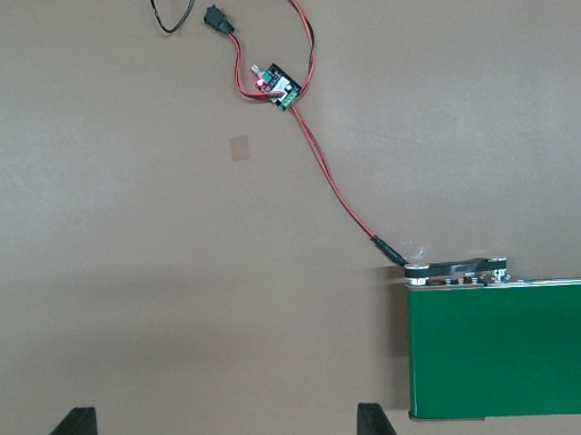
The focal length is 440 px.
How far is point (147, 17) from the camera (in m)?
0.544
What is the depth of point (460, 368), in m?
0.493
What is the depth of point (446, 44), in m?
0.523
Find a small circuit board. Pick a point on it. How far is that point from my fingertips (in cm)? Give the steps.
Where the fingertips would meet: pixel (229, 415), depth ≈ 16.4 cm
Small circuit board: pixel (272, 79), depth ≈ 53.4 cm
Ahead = object depth - fingertip depth = 53.4 - 16.4 = 37.0 cm
Right of the fingertips ≈ 2.9 cm
Down from the fingertips ≈ -26.8 cm
Distance = √(ahead² + right² + down²) = √(37.0² + 2.9² + (-26.8)²) = 45.8 cm
